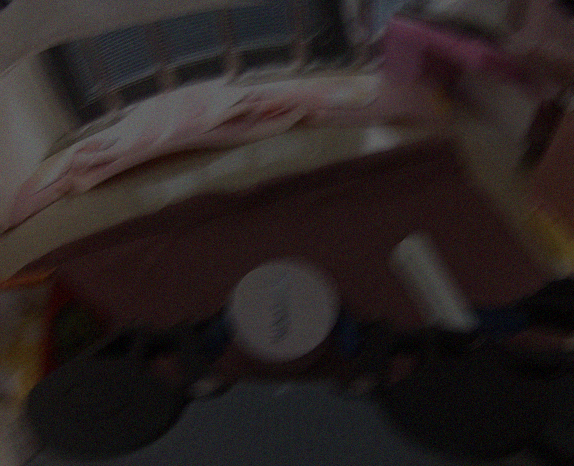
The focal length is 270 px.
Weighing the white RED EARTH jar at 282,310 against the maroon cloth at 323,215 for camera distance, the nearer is the white RED EARTH jar.
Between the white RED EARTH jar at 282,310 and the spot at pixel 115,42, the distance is 0.656 m.
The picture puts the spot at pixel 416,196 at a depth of 0.230 m.
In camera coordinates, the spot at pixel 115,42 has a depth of 0.380 m.
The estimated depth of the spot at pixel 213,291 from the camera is 0.192 m.
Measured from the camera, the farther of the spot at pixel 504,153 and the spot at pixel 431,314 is the spot at pixel 504,153.
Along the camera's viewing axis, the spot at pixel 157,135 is 0.352 m out.
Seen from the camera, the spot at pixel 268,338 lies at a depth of 0.121 m.
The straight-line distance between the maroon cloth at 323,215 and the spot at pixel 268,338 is 0.131 m.
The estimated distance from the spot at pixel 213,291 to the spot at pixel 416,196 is 0.197 m.
